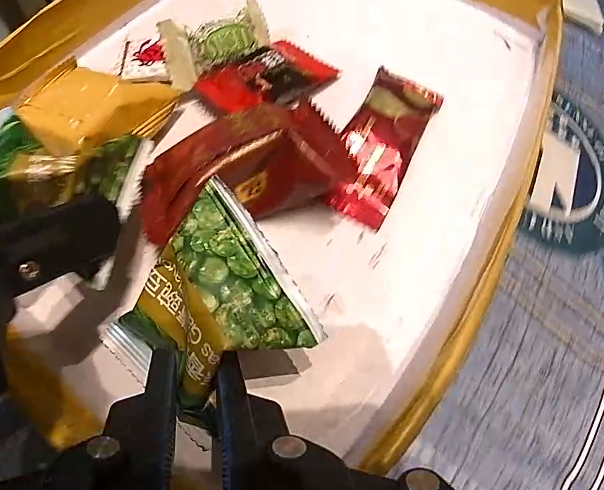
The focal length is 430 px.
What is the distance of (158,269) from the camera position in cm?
11.8

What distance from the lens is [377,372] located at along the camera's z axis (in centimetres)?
13.6

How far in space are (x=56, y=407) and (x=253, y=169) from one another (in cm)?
10.0

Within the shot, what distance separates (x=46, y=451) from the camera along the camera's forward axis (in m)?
0.116

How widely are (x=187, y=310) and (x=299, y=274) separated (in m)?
0.048

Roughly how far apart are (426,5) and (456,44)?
4.1cm

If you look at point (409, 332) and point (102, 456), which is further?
point (409, 332)

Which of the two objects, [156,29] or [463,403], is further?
[156,29]

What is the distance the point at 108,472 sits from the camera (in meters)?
0.067

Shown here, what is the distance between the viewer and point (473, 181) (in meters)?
0.175

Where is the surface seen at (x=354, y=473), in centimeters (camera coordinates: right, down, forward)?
(1.2, 4.4, 7.6)

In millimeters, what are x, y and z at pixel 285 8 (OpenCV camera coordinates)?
(-3, -139, 231)

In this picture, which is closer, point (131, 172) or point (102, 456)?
point (102, 456)

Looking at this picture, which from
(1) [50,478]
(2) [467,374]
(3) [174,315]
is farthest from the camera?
(2) [467,374]

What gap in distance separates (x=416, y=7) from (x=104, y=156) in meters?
0.211

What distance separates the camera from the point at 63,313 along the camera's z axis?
13.8 centimetres

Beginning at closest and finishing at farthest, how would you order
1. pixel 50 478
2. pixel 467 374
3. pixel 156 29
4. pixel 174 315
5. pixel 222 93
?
pixel 50 478 → pixel 174 315 → pixel 467 374 → pixel 222 93 → pixel 156 29

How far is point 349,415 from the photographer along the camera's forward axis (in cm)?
12.9

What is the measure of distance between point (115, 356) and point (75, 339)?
17 mm

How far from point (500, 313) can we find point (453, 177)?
0.194ft

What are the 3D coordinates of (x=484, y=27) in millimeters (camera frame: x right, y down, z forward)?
(122, -132, 231)

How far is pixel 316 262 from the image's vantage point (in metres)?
0.153

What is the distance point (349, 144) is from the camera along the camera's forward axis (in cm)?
17.1
